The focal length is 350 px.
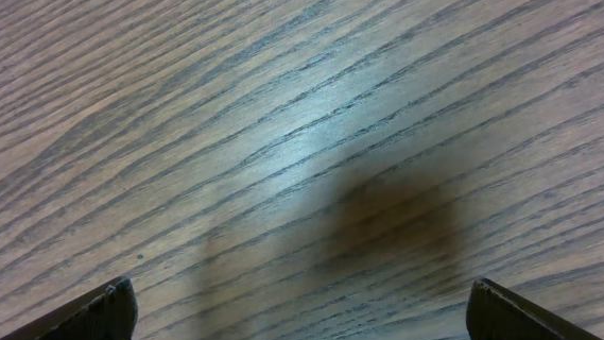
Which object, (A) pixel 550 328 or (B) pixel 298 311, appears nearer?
(A) pixel 550 328

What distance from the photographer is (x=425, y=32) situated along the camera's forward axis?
0.123 metres

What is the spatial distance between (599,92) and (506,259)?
6.4cm

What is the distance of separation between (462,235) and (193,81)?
0.116 meters

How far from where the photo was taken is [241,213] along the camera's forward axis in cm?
13.3

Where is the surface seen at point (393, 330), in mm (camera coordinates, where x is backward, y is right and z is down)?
(-125, 33, 59)

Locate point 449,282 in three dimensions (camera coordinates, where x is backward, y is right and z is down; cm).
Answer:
(-12.2, 5.2, 4.0)

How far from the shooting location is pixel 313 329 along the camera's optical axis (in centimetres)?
12.9

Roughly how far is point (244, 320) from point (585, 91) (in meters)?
0.146

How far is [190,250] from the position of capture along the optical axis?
136 millimetres

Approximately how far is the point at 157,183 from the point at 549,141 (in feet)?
0.474

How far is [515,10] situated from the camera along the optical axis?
4.65 inches

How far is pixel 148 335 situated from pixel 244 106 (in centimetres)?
10.0

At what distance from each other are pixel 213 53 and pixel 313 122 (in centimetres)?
4.8

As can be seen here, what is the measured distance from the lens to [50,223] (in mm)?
145

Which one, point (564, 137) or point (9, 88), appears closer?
point (564, 137)

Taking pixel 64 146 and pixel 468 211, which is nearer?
pixel 468 211

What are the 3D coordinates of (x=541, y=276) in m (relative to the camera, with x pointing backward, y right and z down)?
(-0.118, 0.082, 0.037)

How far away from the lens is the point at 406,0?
12.3 cm

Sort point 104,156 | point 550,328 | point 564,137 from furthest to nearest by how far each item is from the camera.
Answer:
point 104,156
point 564,137
point 550,328

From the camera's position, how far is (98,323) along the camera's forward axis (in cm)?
7.8

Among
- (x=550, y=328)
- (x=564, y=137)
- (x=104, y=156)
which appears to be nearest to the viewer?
(x=550, y=328)

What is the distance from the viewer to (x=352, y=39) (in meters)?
0.126
